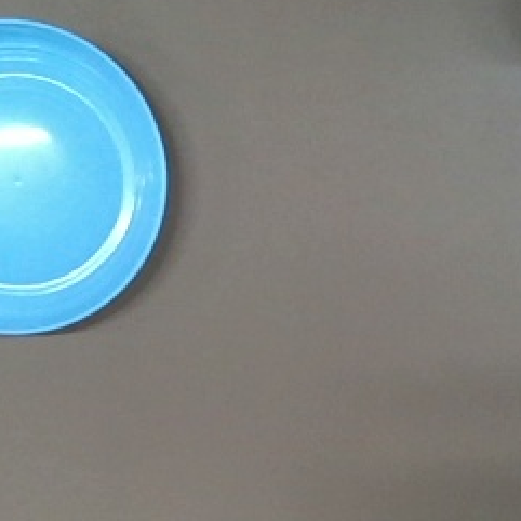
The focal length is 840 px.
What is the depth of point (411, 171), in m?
0.555
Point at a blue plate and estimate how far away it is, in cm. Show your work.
Position in the image: (11, 167)
Edge pixels: (10, 20), (10, 334)
Span in pixels = 334 - 20 = 314 px
Actual span ≈ 19.9 cm
Distance from the camera = focal length · actual span / span in pixels = 840 · 19.9 / 314 = 53.2 cm
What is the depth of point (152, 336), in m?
0.566
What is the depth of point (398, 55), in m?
0.546
